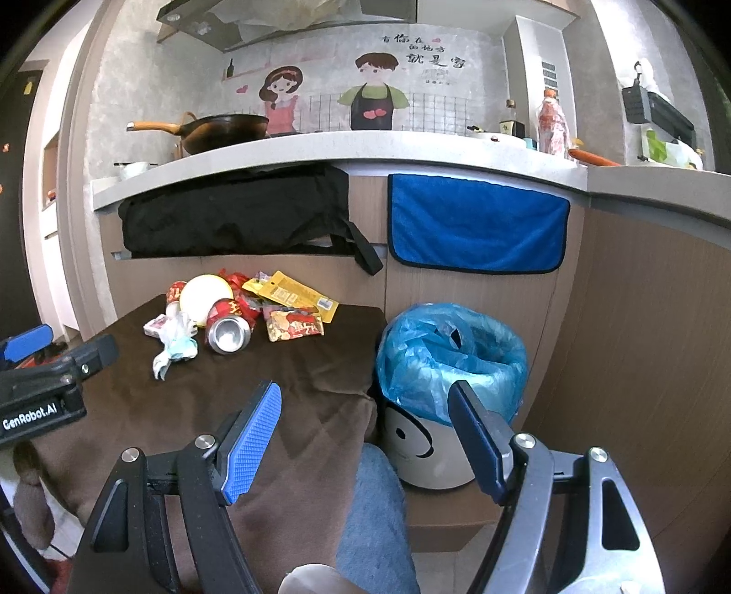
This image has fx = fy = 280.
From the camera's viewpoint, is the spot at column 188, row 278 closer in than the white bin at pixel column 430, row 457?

no

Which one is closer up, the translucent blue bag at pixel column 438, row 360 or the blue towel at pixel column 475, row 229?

the translucent blue bag

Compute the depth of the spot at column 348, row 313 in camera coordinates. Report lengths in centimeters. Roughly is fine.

around 54cm

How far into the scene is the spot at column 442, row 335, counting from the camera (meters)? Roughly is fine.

around 0.41m

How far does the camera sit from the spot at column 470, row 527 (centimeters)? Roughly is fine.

around 35cm

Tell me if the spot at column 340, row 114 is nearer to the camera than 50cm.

no

